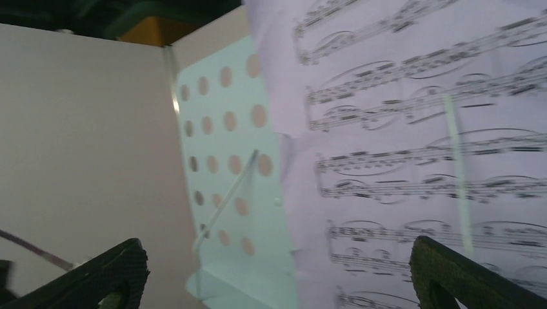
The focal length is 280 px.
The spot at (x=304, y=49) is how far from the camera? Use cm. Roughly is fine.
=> 19
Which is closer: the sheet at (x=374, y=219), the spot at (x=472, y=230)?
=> spot at (x=472, y=230)
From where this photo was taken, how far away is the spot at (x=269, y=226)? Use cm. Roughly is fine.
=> 25
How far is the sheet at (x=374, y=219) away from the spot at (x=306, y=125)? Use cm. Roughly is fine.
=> 8
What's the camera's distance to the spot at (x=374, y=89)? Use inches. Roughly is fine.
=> 6
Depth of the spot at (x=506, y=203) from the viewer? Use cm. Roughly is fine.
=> 12
